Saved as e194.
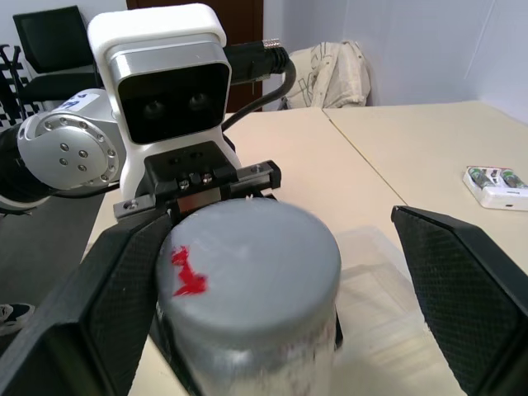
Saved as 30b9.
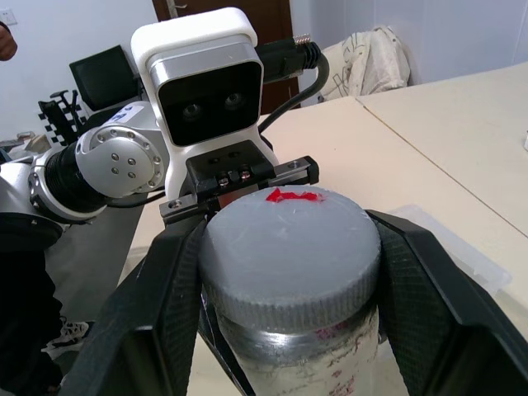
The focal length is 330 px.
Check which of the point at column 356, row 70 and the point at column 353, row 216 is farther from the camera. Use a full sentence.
Depth comparison of the point at column 356, row 70 and the point at column 353, row 216: the farther is the point at column 356, row 70.
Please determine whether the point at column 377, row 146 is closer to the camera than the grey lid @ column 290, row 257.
no
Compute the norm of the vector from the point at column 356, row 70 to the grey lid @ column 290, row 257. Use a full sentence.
The direct distance between the point at column 356, row 70 and the grey lid @ column 290, row 257 works out to 117.6 cm.
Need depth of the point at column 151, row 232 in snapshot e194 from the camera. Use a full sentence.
The point at column 151, row 232 in snapshot e194 has a depth from the camera of 8.1 cm.
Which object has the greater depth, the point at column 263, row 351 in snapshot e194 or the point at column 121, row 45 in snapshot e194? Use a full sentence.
Ranking the point at column 263, row 351 in snapshot e194 and the point at column 121, row 45 in snapshot e194 by depth, the farther comes out as the point at column 121, row 45 in snapshot e194.
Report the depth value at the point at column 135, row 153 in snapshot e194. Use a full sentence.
Seen from the camera, the point at column 135, row 153 in snapshot e194 lies at a depth of 14.2 cm.
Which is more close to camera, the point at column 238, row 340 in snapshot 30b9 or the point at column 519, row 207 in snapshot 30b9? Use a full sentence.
The point at column 238, row 340 in snapshot 30b9 and the point at column 519, row 207 in snapshot 30b9 differ in depth, and the closer of them is the point at column 238, row 340 in snapshot 30b9.
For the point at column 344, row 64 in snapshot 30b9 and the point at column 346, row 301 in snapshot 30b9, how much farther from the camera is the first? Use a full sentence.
The depth gap between the point at column 346, row 301 in snapshot 30b9 and the farther point at column 344, row 64 in snapshot 30b9 is 109.8 cm.
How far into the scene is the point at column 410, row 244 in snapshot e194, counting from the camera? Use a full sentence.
The camera sees the point at column 410, row 244 in snapshot e194 at a depth of 9.1 cm.
